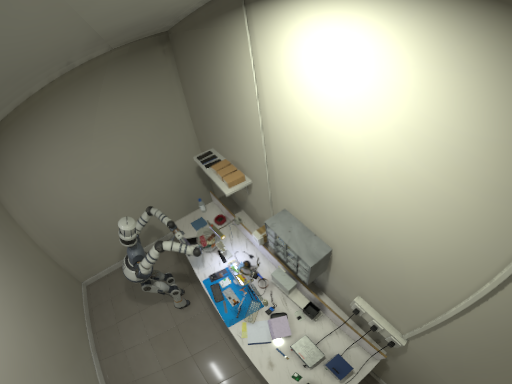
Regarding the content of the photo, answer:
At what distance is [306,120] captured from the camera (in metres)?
0.77

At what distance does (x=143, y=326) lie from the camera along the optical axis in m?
1.92

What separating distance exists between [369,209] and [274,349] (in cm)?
110.5

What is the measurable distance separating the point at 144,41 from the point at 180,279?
2719mm

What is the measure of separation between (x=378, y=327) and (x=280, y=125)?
1.18m

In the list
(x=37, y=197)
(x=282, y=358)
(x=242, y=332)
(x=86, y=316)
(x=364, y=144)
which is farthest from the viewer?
(x=86, y=316)

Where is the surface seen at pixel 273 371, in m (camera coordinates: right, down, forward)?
(0.112, 1.147, 1.011)

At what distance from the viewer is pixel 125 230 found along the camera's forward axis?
1.29 m

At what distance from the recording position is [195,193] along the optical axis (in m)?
2.81

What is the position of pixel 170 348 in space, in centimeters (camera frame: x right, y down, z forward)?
(-92.9, 170.0, 173.2)

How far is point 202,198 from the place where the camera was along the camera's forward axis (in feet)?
9.58

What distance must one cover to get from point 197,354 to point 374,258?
6.578 feet

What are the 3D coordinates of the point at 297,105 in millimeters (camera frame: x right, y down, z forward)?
(162, -338, 770)

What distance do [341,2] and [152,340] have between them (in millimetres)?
2972

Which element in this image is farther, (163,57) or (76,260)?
(76,260)

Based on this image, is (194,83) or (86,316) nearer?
(194,83)

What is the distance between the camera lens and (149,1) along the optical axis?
526 millimetres

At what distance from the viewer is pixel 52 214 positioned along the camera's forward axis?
166.5 cm

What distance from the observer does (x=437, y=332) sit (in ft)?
1.75

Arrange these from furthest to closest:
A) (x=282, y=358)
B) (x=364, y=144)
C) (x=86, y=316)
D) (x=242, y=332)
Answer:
(x=86, y=316), (x=242, y=332), (x=282, y=358), (x=364, y=144)

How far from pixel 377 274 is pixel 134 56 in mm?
2509

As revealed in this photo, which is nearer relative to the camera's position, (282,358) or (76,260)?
(282,358)

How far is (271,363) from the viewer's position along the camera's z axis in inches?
41.52
